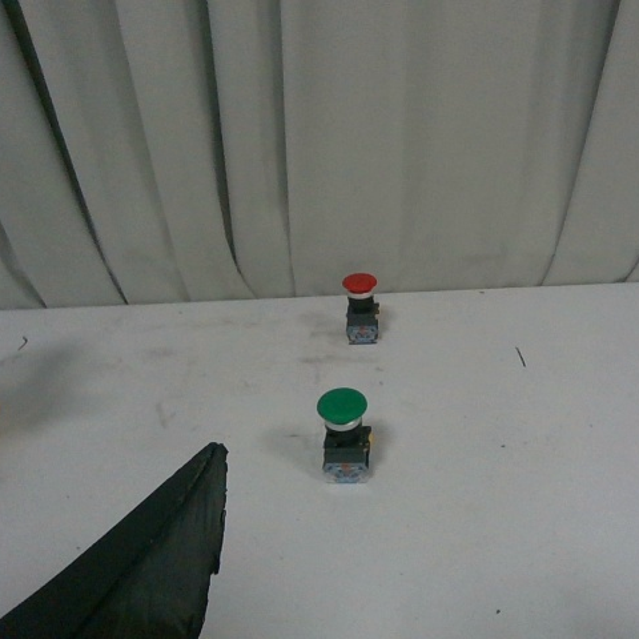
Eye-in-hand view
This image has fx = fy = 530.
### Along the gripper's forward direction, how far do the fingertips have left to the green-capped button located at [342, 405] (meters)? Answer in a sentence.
Counting only the direction the gripper points, the green-capped button located at [342, 405] is ahead of the jaw tips by 0.241 m.

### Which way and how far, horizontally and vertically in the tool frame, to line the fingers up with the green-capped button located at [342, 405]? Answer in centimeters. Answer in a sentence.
The sideways and vertical offset from the gripper's axis to the green-capped button located at [342, 405] is 3.7 cm to the left and 18.3 cm down.

